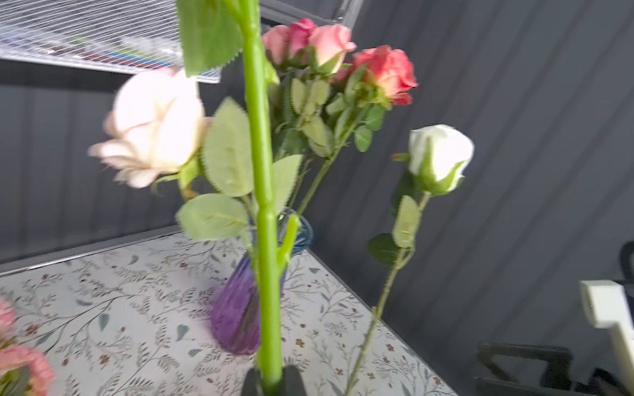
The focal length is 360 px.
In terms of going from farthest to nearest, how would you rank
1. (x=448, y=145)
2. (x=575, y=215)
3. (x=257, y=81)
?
(x=575, y=215), (x=448, y=145), (x=257, y=81)

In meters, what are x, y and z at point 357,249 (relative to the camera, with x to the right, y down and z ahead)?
(0.088, 0.114, 0.889)

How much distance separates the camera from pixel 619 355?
314mm

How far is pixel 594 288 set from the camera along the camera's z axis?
0.32 metres

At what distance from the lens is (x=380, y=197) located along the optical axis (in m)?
0.83

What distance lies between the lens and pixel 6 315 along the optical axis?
41.4cm

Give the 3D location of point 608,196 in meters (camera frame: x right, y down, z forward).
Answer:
(0.434, -0.004, 0.611)

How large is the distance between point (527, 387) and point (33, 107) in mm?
620

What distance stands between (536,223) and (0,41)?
781 mm

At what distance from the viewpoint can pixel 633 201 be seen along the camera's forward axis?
0.60 meters

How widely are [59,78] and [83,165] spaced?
5.63 inches

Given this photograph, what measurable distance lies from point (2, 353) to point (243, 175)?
1.224ft

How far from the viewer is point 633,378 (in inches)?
12.07

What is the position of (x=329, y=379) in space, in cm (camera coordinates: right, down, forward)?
(1.5, 28.2, 62.2)

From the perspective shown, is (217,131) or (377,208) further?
(377,208)

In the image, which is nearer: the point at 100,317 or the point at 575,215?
the point at 100,317

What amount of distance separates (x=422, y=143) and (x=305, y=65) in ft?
0.71

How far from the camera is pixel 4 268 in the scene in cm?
50.3

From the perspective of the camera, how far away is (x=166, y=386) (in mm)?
486

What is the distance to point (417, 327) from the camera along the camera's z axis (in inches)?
32.58

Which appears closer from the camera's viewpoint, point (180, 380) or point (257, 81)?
point (257, 81)

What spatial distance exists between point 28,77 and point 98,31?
12.4 centimetres

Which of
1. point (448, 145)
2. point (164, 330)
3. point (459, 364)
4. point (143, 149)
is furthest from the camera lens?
point (459, 364)
